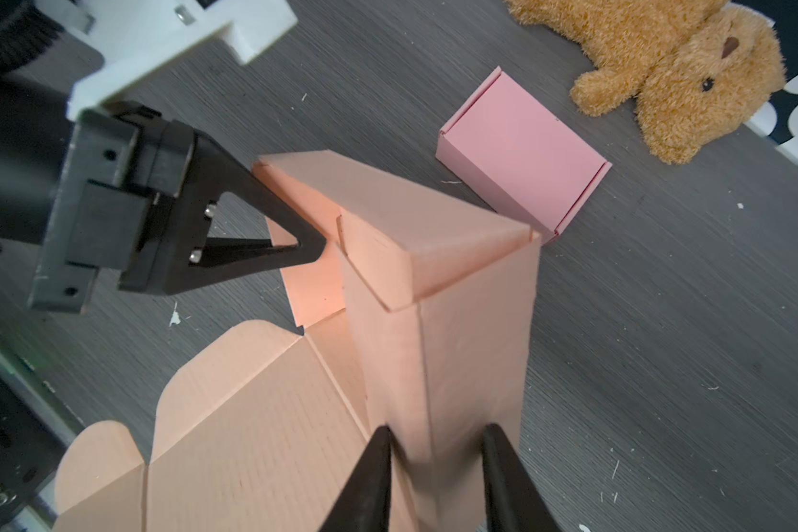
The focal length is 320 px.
- left/right + up/down from the gripper's centerline to the teddy bear @ (707, 86)
- right: 27.9 cm, up: 8.4 cm
- offset fingertips→the pink box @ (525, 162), gripper frame, all three axes
- right: 9.1 cm, up: 2.0 cm, forward: 26.7 cm
- How far is the teddy bear @ (707, 86) from me, looking through this camera?
- 32.9 cm
